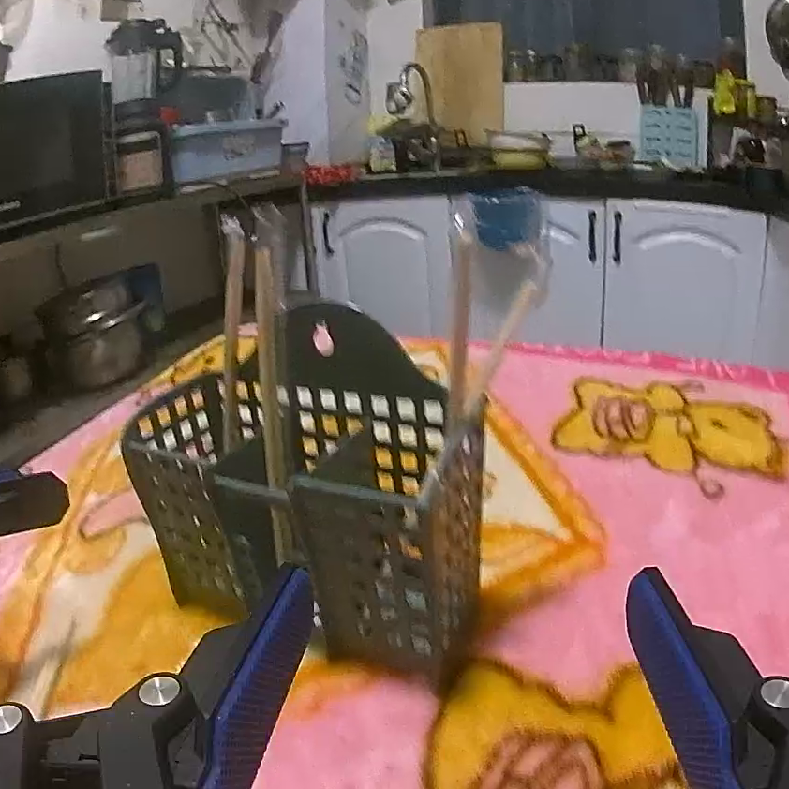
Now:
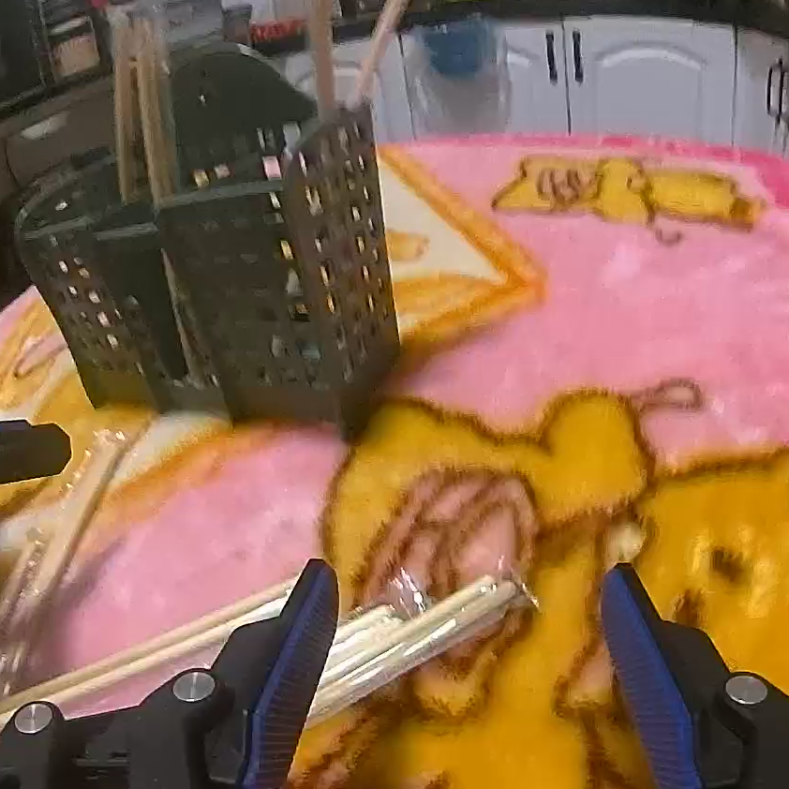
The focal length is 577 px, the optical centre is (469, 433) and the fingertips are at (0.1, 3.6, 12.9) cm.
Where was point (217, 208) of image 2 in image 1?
[356, 503]
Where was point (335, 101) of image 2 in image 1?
[466, 403]
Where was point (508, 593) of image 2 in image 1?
out of view
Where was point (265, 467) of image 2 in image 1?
[365, 710]
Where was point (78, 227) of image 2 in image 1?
[194, 462]
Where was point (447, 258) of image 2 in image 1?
[516, 504]
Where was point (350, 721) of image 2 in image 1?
out of view
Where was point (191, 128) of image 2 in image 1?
[304, 373]
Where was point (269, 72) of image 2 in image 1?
[392, 340]
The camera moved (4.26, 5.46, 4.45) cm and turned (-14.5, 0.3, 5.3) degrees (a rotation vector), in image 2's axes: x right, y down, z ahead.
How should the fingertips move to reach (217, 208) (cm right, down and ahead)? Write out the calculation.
In image 1: (356, 503)
Lens distortion: too large to triangulate
Depth ≈ 17.7 cm
Right of the camera ≈ -8.8 cm
Down from the camera ≈ -7.9 cm
Offset = (right, down, depth) - fingertips = (-8.8, -7.9, 17.7) - (0.1, 3.6, 12.9) = (-8.9, -11.5, 4.8) cm
Between the fingers? no
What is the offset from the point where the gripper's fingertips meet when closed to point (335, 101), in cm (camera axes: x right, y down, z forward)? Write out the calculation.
In image 1: (466, 403)
Lens distortion: too large to triangulate
Depth ≈ 18.6 cm
Right of the camera ≈ -5.0 cm
Down from the camera ≈ -12.4 cm
Offset = (right, down, depth) - fingertips = (-5.0, -12.4, 18.6) - (0.1, 3.6, 12.9) = (-5.1, -16.0, 5.7) cm
Between the fingers? no
